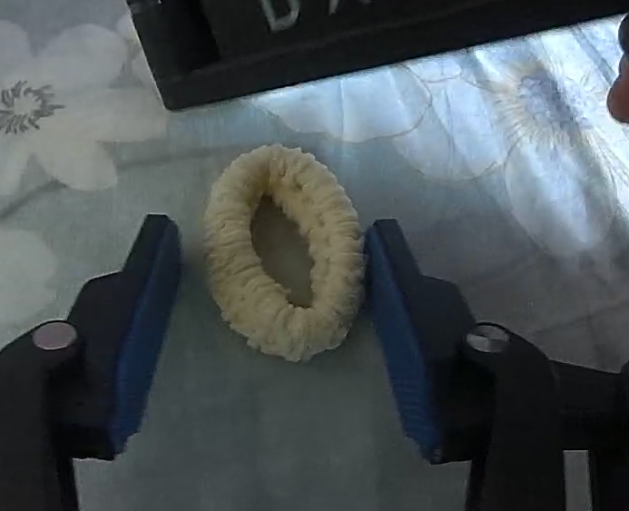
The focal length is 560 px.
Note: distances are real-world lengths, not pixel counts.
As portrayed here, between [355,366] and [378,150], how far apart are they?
0.062 metres

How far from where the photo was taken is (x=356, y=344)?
128 millimetres

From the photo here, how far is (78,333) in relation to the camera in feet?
0.278

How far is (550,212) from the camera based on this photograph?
0.151 metres

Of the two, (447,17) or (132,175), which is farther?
(132,175)

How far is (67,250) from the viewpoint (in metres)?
0.127

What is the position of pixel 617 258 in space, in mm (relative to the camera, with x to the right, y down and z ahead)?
(88, 5, 146)

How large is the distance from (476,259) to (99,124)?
0.110 meters

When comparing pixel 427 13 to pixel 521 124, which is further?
pixel 521 124

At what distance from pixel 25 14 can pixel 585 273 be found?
0.201 m

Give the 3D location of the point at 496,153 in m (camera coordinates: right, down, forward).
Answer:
(0.055, -0.028, 0.158)

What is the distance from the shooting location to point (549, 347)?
0.432ft

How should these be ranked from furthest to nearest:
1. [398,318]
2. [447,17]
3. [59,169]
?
[59,169] → [398,318] → [447,17]

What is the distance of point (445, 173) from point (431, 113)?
0.023m

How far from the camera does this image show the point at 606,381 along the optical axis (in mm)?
83

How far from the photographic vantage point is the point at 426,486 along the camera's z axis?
0.373ft

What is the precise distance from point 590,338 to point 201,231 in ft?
0.340

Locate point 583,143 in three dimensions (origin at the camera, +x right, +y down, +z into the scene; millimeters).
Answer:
(88, -32, 165)

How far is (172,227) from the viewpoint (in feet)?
0.389

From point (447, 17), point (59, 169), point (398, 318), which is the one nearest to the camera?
point (447, 17)

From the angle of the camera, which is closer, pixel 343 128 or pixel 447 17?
pixel 447 17

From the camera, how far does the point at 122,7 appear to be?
0.170m

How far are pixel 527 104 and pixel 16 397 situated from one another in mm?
166
